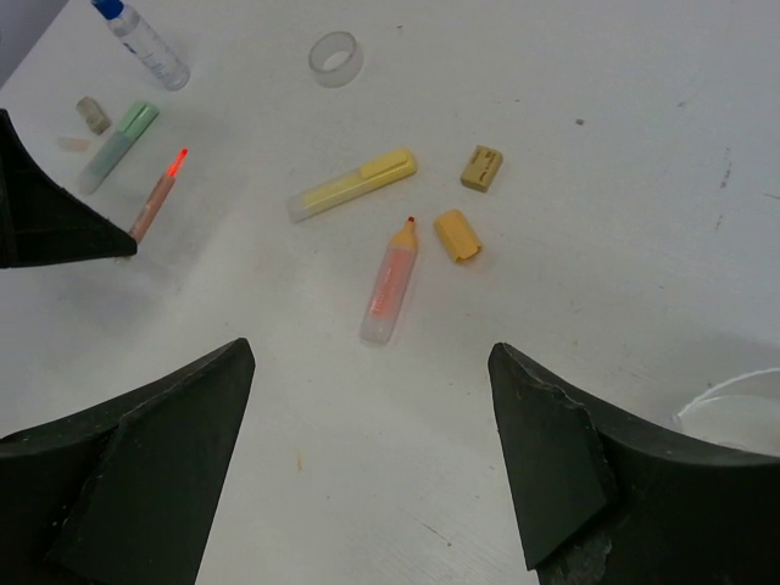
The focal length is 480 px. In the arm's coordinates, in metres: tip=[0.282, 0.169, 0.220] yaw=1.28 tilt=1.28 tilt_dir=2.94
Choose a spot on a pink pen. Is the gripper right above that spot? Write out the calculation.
Pink pen: pixel (394, 274)
Going straight down, the gripper lands at: (463, 428)
Offset right in the picture ≈ -0.046 m
Offset up in the picture ≈ 0.113 m
Picture right, in the arm's axes = (cos(yaw), sin(yaw)) = (cos(1.28), sin(1.28)) = (0.287, 0.958)
Picture up, in the arm's axes = (-sin(yaw), cos(yaw)) = (-0.958, 0.287)
Move = offset right × picture right + offset up × picture up = -0.046 × (0.287, 0.958) + 0.113 × (-0.958, 0.287) = (-0.121, -0.012) m
New position = tip + move = (0.282, 0.169) + (-0.121, -0.012) = (0.161, 0.157) m
Length of the move = √((-0.121)² + (-0.012)²) = 0.122 m
Lined up (within 0.02 m)? 0.122 ≥ 0.02, so no
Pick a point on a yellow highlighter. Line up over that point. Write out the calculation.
Yellow highlighter: pixel (396, 165)
Going straight down, the gripper lands at: (463, 428)
Offset right in the picture ≈ -0.043 m
Offset up in the picture ≈ 0.210 m
Picture right, in the arm's axes = (cos(yaw), sin(yaw)) = (cos(1.28), sin(1.28)) = (0.287, 0.958)
Picture up, in the arm's axes = (-sin(yaw), cos(yaw)) = (-0.958, 0.287)
Move = offset right × picture right + offset up × picture up = -0.043 × (0.287, 0.958) + 0.210 × (-0.958, 0.287) = (-0.214, 0.019) m
New position = tip + move = (0.282, 0.169) + (-0.214, 0.019) = (0.068, 0.188) m
Length of the move = √((-0.214)² + 0.019²) = 0.215 m
Already lined up (within 0.02 m)? 0.215 ≥ 0.02, so no
